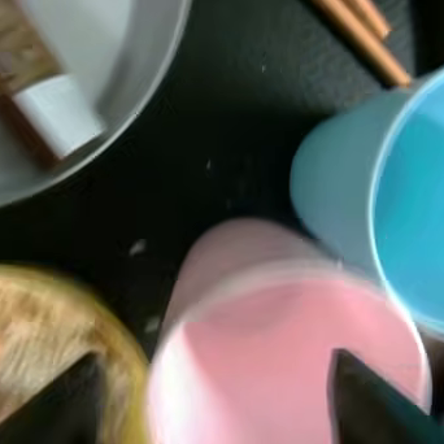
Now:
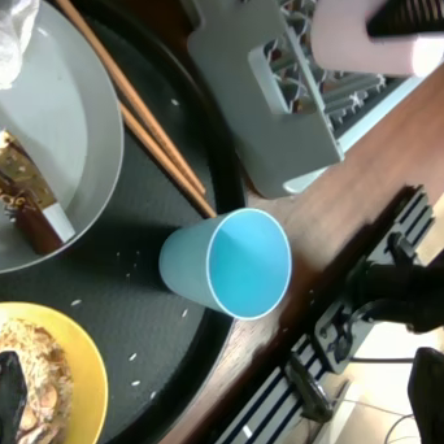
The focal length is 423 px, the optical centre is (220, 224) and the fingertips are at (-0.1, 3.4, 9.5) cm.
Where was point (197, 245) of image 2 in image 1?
[357, 152]
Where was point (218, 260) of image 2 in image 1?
[403, 182]
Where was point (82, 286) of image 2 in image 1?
[150, 220]
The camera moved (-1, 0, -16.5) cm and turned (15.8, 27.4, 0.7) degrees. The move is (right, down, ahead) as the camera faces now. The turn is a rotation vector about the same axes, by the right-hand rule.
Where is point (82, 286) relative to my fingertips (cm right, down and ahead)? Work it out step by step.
In image 1: (150, 220)
Lens distortion: small
Without the rotation = (150, 220) rotated by (-15.8, -27.4, -0.7) degrees = (-106, 358)
Disparity in x = -106 − 82 = -188 px
Pixels from centre = -106 − 220 = -326 px
Depth = (focal length × move right − pixels from centre × move ahead) ÷ disparity = (423 × (-1) − (-326) × (-16.5)) ÷ (-188) = (-423 − 5379) ÷ (-188) = -5802 ÷ (-188) = 30.9 cm
Right of the camera = (x − centre x) × depth ÷ focal length = (82 − 220) × 30.9 ÷ 423 = -10.1 cm
Down from the camera = (y − centre y) × depth ÷ focal length = (286 − 224) × 30.9 ÷ 423 = 4.5 cm
From the fingertips = (right, down, depth) − fingertips = (-10.1, 4.5, 30.9) − (-0.1, 3.4, 9.5) = (-10.0, 1.1, 21.4) cm
Is that point where the fingertips would close? no
